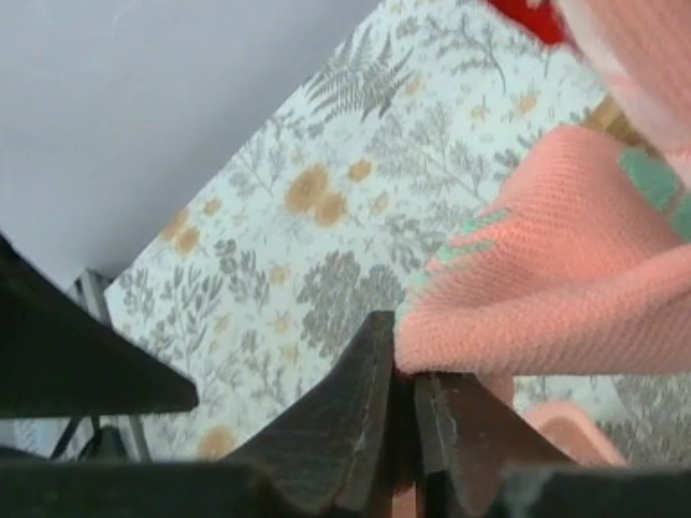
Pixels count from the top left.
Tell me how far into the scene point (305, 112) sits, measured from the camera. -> 704 millimeters
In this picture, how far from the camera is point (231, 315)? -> 641 millimeters
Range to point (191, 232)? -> 730 millimeters
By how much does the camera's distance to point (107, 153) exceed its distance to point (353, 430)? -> 667 millimeters
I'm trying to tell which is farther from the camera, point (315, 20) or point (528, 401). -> point (315, 20)
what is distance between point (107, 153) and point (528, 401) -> 491 millimeters
